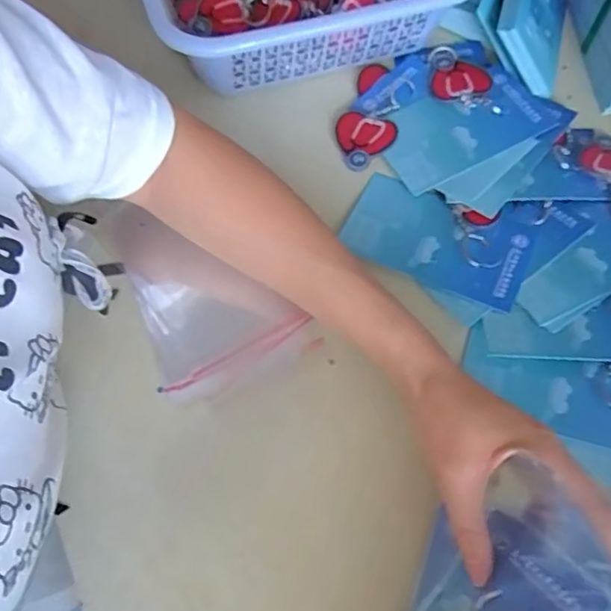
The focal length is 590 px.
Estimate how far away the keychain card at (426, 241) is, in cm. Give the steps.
Edge pixels: (349, 214), (525, 274)
Real size ≈ 13.8 cm
Apparent size = √((525 - 349)² + (274 - 214)²) = 186 px
Distance from the camera = focal length × real size / apparent size = 590 × 13.8 / 186 = 43.8 cm
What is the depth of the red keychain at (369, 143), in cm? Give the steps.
Edge pixels: (334, 136), (397, 136)
Real size ≈ 5.1 cm
Apparent size = 397 - 334 = 63 px
Distance from the camera = focal length × real size / apparent size = 590 × 5.1 / 63 = 47.8 cm
